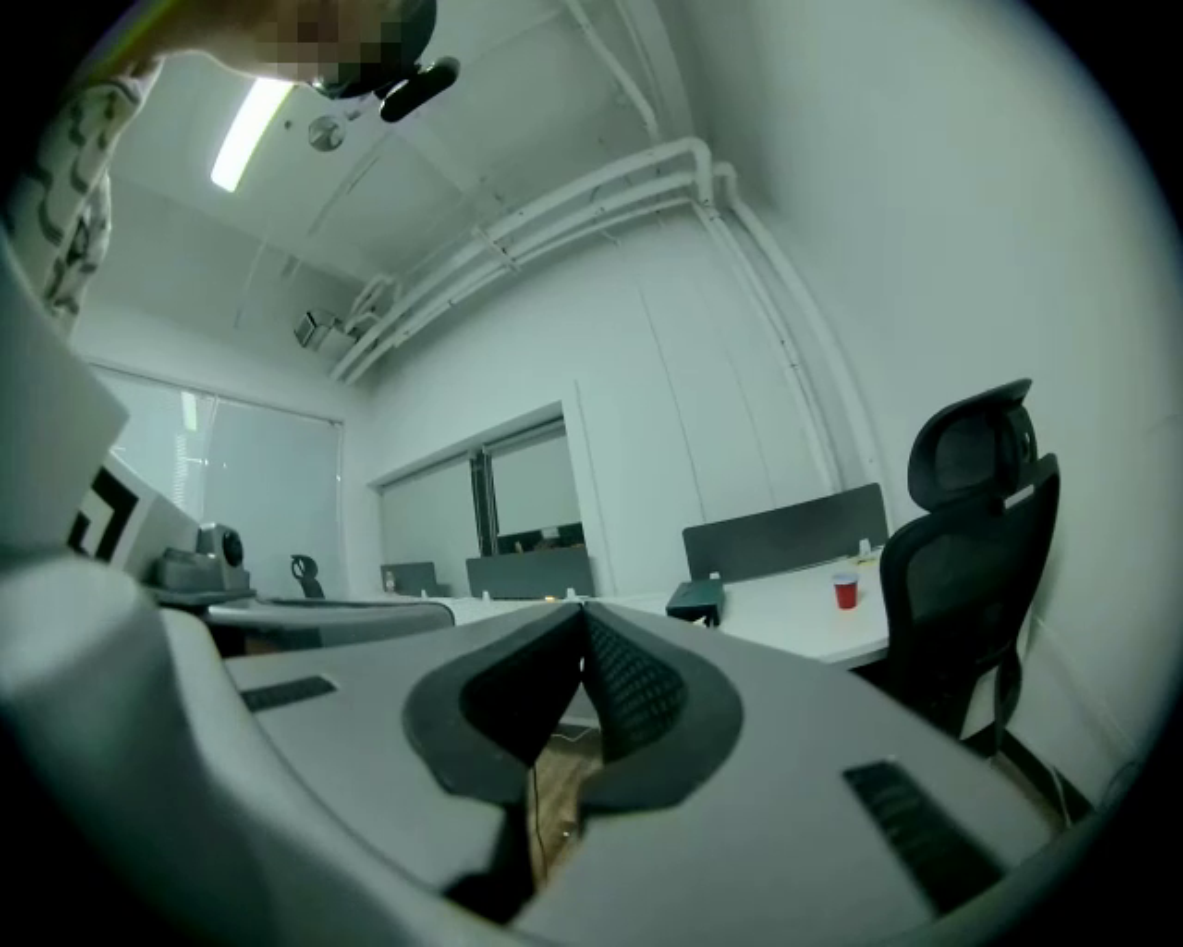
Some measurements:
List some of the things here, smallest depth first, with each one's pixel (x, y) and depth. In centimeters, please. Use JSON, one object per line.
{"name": "dark desk divider panel", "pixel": [832, 528], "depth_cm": 83.9}
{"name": "white pipe", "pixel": [814, 426], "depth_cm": 93.4}
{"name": "dark desk divider panel", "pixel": [549, 572], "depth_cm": 130.5}
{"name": "window", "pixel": [518, 494], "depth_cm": 175.1}
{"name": "dark desk divider panel", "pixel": [407, 579], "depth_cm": 176.6}

